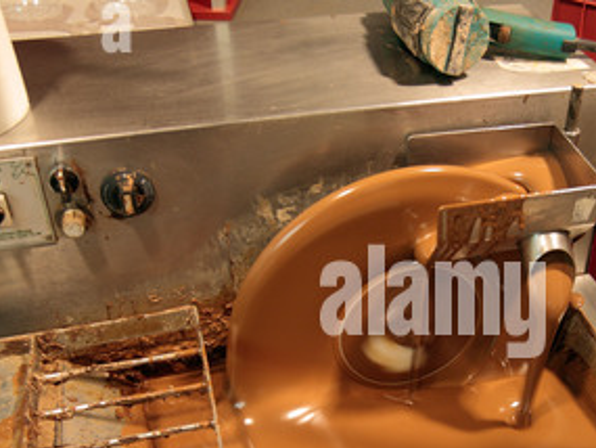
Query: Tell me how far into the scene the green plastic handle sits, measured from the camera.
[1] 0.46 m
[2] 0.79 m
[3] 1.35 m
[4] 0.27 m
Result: [3]
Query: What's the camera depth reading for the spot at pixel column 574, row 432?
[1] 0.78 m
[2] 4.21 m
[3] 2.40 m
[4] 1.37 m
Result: [4]
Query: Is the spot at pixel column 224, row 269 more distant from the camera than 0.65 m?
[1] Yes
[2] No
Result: [1]
